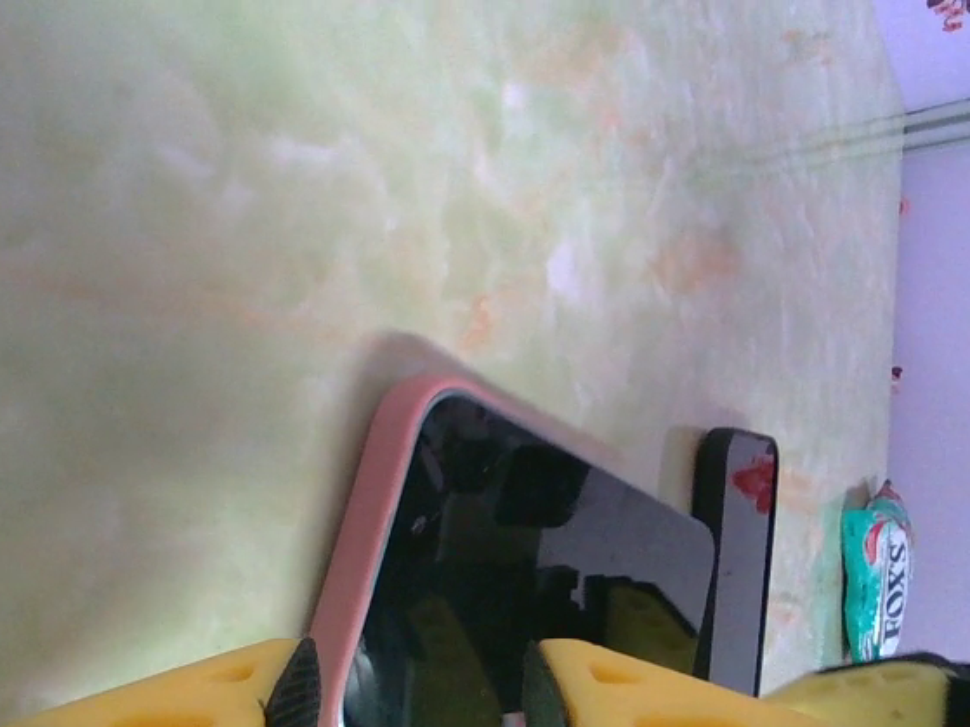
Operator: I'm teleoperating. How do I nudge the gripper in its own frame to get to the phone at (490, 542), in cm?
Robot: 1.4 centimetres to the right, then 2.2 centimetres down, then 4.5 centimetres forward
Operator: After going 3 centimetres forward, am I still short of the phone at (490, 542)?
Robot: yes
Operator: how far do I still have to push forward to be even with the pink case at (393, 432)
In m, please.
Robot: 0.043 metres
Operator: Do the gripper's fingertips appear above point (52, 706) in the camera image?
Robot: yes
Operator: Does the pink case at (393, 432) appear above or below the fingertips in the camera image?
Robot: above
